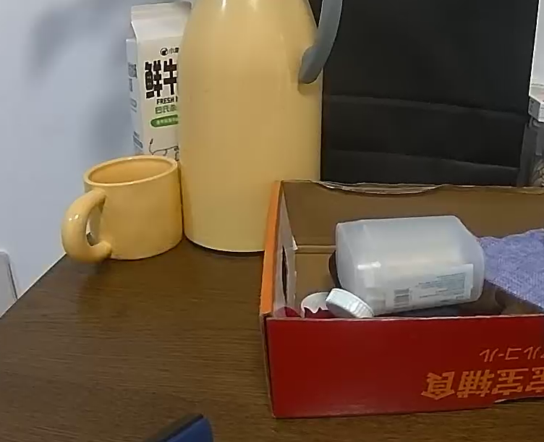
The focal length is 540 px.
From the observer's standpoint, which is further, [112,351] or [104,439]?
[112,351]

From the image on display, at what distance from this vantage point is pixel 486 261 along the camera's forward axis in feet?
1.108

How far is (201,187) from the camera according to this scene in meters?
0.502

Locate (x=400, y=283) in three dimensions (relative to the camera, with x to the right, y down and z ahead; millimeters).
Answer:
(75, 36, 310)

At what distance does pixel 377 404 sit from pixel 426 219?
0.424ft

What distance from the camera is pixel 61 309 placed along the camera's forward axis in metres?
0.429

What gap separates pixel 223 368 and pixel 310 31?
0.969ft

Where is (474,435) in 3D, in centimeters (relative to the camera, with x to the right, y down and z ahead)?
(11.3, 12.2, 27.4)

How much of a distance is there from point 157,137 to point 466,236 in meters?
0.367

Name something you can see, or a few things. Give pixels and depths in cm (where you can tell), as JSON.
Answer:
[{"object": "clear plastic container", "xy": [411, 265]}, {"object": "red cardboard box", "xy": [498, 373], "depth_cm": 27.9}, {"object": "brown wooden desk", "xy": [85, 351], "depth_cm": 37.4}]

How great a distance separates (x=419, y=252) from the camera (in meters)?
0.318

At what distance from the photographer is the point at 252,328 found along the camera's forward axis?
0.393 metres

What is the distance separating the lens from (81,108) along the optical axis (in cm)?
78.4

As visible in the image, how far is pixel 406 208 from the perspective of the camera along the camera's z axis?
480 mm

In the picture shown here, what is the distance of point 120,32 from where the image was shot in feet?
2.396

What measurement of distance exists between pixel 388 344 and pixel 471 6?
0.417 m

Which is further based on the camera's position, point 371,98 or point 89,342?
point 371,98

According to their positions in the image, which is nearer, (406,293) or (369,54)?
(406,293)
